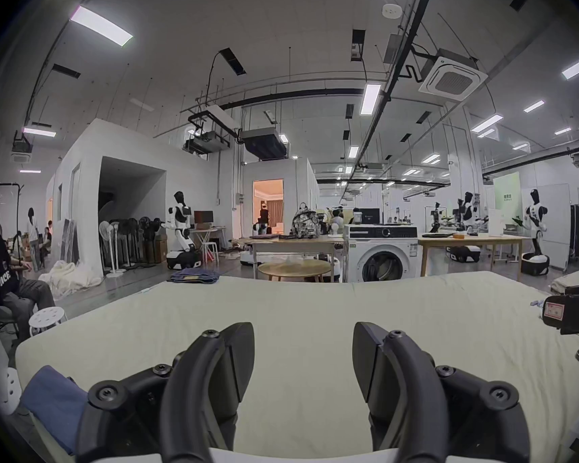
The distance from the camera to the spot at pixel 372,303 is 26.4 inches.
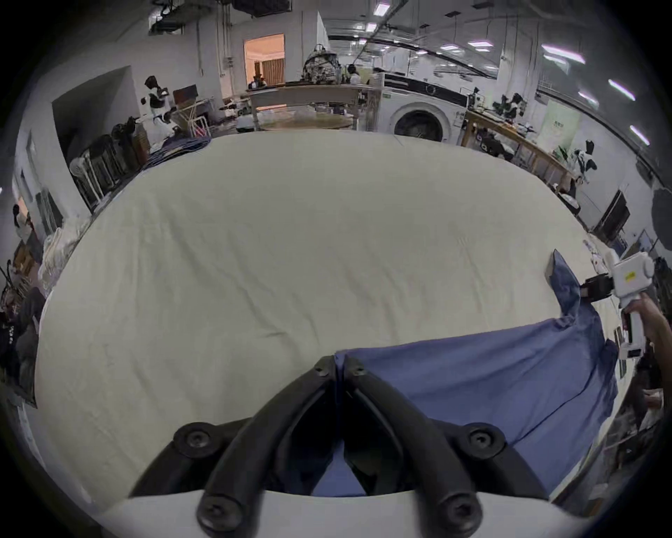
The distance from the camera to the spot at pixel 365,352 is 7.1 inches.
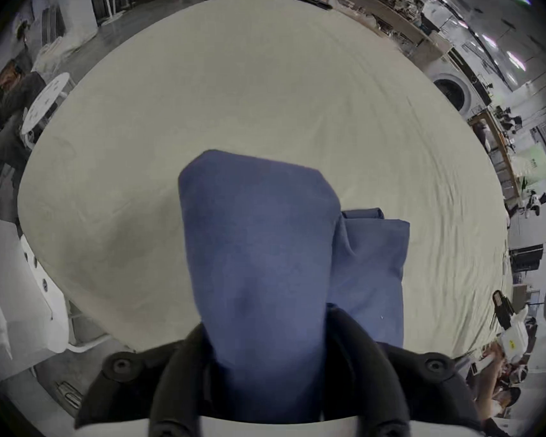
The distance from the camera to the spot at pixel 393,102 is 10.6 inches.
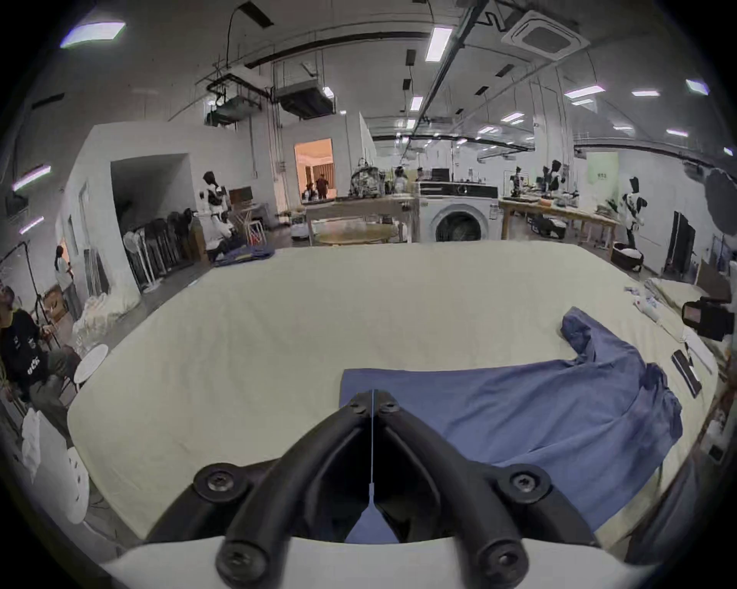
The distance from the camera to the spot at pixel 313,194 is 130.8 inches.
